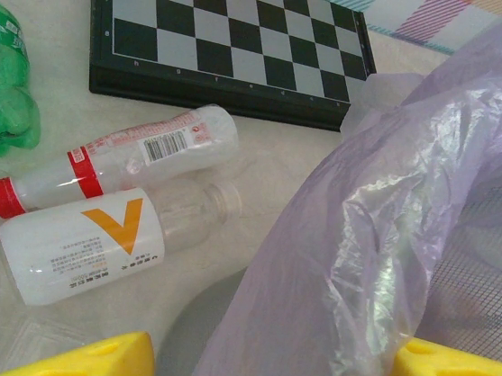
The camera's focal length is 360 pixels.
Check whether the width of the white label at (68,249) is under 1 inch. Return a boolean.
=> false
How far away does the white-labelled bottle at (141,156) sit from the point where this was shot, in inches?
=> about 11.4 inches
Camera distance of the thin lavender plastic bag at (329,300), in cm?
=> about 6.4 centimeters
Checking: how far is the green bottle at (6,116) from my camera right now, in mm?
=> about 258 millimeters
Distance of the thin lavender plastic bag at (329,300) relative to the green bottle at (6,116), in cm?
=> about 29.1 centimeters
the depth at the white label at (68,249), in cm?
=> about 23.6 centimeters
